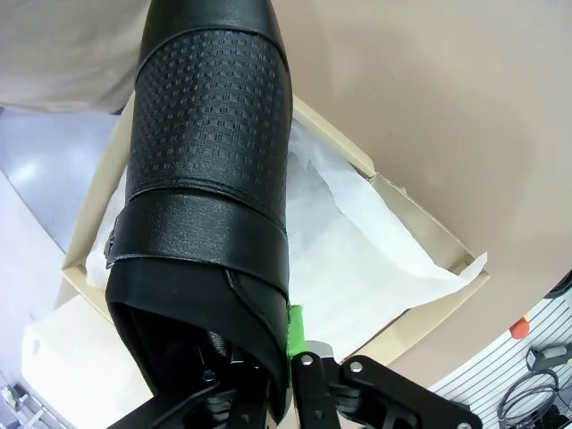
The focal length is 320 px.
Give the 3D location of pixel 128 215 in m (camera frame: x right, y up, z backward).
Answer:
(-0.051, 0.002, -0.098)

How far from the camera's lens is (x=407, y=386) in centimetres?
8.8

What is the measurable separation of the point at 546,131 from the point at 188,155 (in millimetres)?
412

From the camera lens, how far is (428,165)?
1.116ft

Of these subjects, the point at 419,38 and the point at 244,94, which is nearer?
the point at 244,94

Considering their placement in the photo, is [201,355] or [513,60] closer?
[201,355]

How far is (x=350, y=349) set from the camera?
418mm

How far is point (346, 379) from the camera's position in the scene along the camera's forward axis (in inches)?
3.74

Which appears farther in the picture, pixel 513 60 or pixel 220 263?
pixel 513 60

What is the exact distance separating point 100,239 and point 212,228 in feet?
1.15

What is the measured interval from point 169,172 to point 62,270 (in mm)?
372

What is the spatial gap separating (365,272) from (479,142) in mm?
201

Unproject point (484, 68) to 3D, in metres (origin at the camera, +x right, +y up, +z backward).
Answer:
(0.226, 0.174, -0.290)

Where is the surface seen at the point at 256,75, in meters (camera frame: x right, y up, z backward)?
(-0.011, 0.053, -0.109)

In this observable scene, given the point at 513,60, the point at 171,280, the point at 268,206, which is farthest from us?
the point at 513,60

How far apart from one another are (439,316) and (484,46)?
329 millimetres

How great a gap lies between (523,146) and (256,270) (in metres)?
0.38

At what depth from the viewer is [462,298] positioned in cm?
34.5

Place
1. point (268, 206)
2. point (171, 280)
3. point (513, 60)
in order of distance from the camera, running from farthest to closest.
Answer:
point (513, 60) > point (268, 206) > point (171, 280)

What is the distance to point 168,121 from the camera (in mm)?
101

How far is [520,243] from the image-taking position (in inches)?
13.60

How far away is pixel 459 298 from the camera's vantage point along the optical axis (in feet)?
1.14

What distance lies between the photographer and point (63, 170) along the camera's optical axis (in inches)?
62.30
